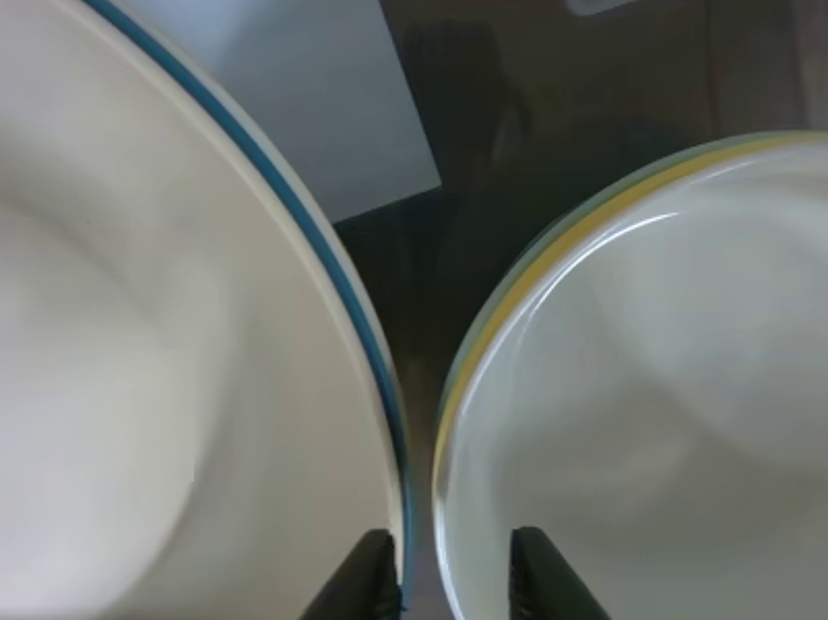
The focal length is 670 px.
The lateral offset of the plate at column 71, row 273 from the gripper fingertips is 77 mm left.
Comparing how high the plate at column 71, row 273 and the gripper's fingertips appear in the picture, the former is higher.
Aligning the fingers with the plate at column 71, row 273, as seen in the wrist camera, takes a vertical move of 23 mm up.
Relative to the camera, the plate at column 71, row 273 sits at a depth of 133 mm.
